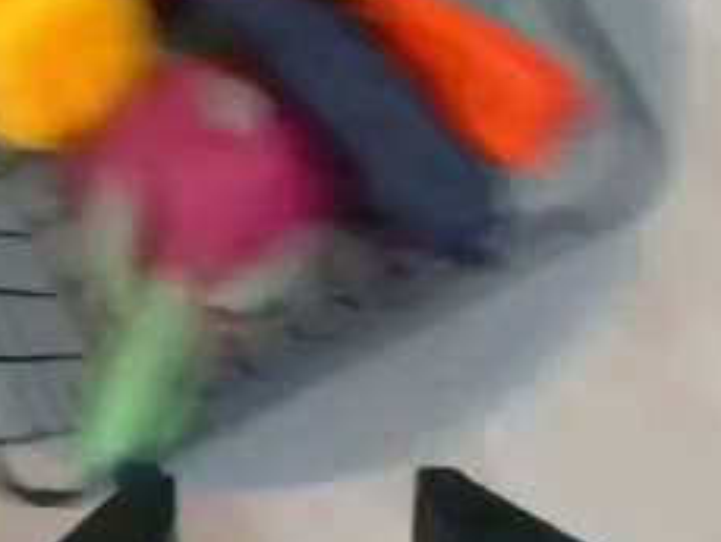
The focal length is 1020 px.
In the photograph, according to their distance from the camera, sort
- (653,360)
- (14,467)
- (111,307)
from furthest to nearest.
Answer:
(653,360) > (14,467) > (111,307)

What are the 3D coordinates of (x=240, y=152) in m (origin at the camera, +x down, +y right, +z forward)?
(-0.039, -0.040, 0.338)

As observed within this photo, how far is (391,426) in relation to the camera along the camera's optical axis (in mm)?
425

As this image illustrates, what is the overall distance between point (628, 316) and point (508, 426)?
0.069 metres

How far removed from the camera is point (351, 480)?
1.377ft

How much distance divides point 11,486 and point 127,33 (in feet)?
0.604

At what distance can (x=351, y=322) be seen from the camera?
0.430 m

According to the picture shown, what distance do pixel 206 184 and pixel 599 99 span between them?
8.04 inches

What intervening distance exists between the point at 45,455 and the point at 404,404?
149 millimetres

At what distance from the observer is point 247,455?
413mm

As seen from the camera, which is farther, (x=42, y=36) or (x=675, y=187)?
(x=675, y=187)

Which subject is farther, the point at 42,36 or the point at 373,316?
the point at 373,316

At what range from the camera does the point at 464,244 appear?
35.4 cm

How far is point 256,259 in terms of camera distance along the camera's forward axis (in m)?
0.340

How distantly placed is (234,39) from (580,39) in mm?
172

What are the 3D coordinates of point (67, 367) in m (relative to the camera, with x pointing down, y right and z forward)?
(0.040, -0.121, 0.408)

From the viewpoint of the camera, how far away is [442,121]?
0.348m

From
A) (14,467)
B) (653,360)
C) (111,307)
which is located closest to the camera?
(111,307)

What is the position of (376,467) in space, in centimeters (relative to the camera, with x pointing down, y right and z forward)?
(8.1, 0.5, 42.2)

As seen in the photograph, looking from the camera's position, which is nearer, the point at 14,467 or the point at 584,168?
the point at 14,467

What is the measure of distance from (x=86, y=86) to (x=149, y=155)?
0.180 ft

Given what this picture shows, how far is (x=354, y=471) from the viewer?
41.9 centimetres

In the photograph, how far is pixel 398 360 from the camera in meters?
0.430
